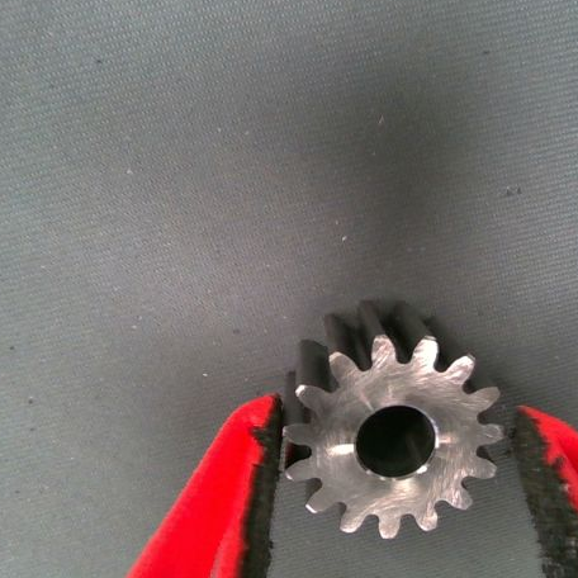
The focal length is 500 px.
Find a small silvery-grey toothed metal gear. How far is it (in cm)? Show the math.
Position in the image: (393, 435)
Edge pixels: (322, 510), (439, 358)
Size in pixels = sqrt((439 - 322)^2 + (510 - 358)^2) = 192 px
Actual size: about 3.5 cm
Distance = focal length * actual size / size in pixels = 500 * 3.5 / 192 = 9.1 cm
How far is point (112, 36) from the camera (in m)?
0.091
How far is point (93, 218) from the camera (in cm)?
9.9
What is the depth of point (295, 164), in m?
0.100
